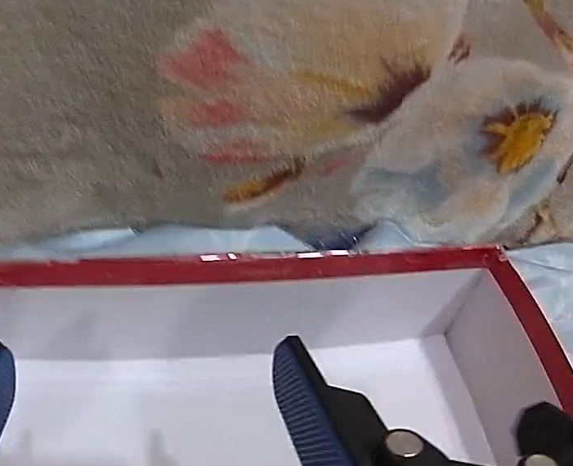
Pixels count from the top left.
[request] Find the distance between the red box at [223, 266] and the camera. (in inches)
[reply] 10.6 inches
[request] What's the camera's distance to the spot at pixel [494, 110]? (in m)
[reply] 0.331 metres
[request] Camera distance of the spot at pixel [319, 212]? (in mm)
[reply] 371 millimetres
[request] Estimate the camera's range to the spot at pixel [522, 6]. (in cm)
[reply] 27.4 centimetres
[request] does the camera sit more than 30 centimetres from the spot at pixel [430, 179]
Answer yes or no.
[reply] Yes
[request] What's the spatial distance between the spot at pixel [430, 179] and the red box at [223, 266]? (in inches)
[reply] 7.3 inches
